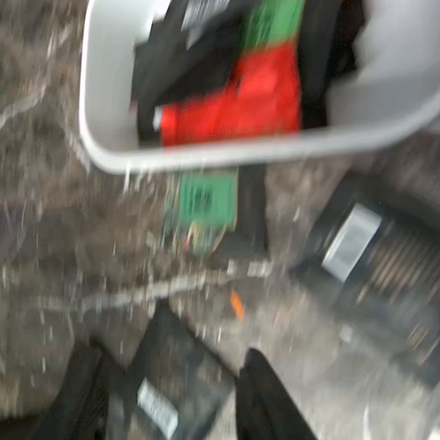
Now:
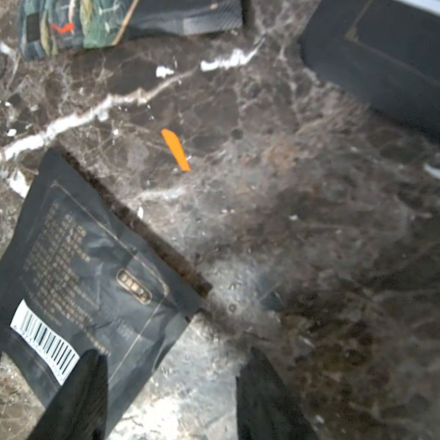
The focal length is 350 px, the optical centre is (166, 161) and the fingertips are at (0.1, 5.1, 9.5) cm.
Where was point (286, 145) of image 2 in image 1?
[285, 313]
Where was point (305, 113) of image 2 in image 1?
[293, 300]
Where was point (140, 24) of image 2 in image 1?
[221, 251]
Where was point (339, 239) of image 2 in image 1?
[310, 360]
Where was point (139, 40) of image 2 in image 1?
[220, 254]
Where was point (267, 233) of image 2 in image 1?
[280, 354]
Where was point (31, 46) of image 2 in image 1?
[166, 249]
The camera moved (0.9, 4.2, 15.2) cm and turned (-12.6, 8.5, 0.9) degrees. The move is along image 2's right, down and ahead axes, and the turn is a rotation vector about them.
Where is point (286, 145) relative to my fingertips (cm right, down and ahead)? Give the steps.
Match in image 1: (285, 313)
Lens distortion: small, but non-square pixels can throw off triangulation
Estimated depth ≈ 9.8 cm
Right of the camera = (x − centre x) × depth / focal length = (286 − 166) × 9.8 / 350 = 3.4 cm
Down from the camera = (y − centre y) × depth / focal length = (145 − 161) × 9.8 / 350 = -0.4 cm
Offset = (right, down, depth) − fingertips = (3.4, -0.4, 9.8) − (0.1, 5.1, 9.5) = (3.3, -5.5, 0.3) cm
Between the fingers? no
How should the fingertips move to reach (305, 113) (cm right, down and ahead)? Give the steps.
Match in image 1: (293, 300)
Lens distortion: small, but non-square pixels can throw off triangulation
Estimated depth ≈ 9.5 cm
Right of the camera = (x − centre x) × depth / focal length = (305 − 166) × 9.5 / 350 = 3.8 cm
Down from the camera = (y − centre y) × depth / focal length = (113 − 161) × 9.5 / 350 = -1.3 cm
Offset = (right, down, depth) − fingertips = (3.8, -1.3, 9.5) − (0.1, 5.1, 9.5) = (3.7, -6.4, 0.0) cm
Between the fingers? no
